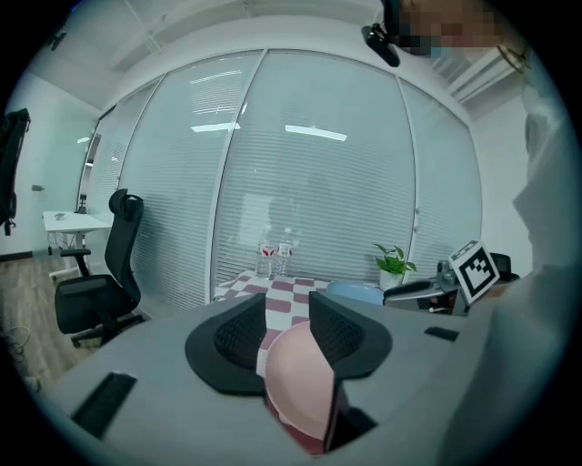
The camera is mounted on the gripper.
Prompt: Could you estimate how far the point at x=393, y=141 is from the camera?
Response: Somewhere near 616 millimeters.

Prompt: What distance separates the point at x=319, y=128 from the camera?
Response: I'd estimate 624 millimeters.

Prompt: Please report the distance between the lens and the point at x=178, y=184.
Response: About 645 millimeters from the camera.

Prompt: Could you estimate how far the point at x=176, y=301 is from the camera?
Response: It's 683 millimeters away.

Prompt: Give me the range from the camera to the point at x=220, y=180.
Response: Maybe 630 millimeters.

Prompt: How far off is the point at x=338, y=160 from whoever took this picture?
Response: Estimated at 634 millimeters.

